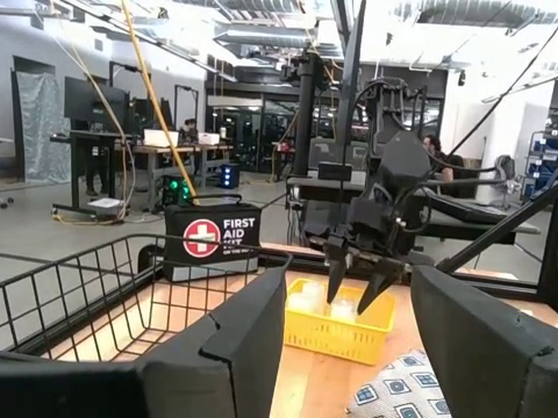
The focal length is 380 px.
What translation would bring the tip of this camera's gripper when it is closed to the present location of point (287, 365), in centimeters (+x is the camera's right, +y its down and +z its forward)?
(-0.9, 16.9, 34.6)

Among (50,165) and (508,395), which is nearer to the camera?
(508,395)

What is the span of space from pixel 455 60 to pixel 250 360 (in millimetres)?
5091

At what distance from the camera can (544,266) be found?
68.2 cm

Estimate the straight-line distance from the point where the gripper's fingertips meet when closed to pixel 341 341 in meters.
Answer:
0.385

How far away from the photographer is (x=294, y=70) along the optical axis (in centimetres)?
121.6

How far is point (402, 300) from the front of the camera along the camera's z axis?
0.669 m

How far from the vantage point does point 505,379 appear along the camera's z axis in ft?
0.197

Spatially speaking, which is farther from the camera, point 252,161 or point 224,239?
point 252,161

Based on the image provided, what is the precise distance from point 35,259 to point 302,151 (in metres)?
2.272

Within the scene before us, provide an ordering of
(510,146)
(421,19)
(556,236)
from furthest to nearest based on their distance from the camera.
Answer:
(510,146) > (421,19) > (556,236)

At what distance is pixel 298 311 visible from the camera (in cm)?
47.2

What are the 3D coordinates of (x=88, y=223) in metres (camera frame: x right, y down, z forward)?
(-1.694, 0.132, 3.538)

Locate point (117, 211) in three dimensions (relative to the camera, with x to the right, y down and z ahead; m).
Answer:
(-1.445, 0.027, 3.549)

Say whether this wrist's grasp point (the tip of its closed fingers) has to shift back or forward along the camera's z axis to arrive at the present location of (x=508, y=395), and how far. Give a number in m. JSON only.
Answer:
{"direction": "back", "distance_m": 0.048}

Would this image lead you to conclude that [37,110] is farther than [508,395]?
Yes

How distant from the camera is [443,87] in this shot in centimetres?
446.7

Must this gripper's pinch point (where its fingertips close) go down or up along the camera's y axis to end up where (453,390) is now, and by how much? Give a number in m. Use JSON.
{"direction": "down", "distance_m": 0.020}

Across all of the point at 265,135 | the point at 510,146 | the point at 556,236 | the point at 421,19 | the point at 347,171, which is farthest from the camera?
the point at 265,135

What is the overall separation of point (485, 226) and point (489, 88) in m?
4.057

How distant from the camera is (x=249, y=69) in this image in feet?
17.230

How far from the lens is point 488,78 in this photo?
4275 mm

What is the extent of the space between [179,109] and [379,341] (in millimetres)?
5206

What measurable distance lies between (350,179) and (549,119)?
423.2cm

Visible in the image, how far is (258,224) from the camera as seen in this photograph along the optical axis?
72.2 centimetres

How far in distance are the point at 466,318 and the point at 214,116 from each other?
17.908 feet

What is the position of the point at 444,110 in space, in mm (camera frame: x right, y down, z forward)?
(2045, -1213, 4467)
